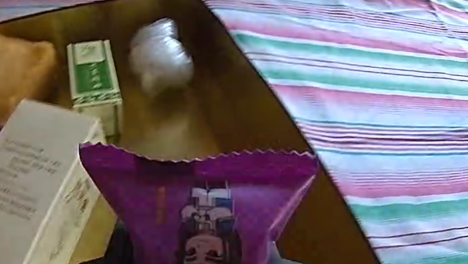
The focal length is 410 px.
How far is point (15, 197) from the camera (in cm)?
18.3
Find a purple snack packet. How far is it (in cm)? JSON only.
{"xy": [199, 220], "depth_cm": 9.2}
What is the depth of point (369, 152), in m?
0.29
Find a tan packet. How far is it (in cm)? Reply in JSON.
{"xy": [8, 68], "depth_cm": 27.0}
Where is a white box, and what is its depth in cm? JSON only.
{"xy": [28, 199], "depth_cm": 18.3}
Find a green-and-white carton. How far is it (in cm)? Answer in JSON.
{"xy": [95, 82], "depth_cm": 27.0}
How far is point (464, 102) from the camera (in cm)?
35.3
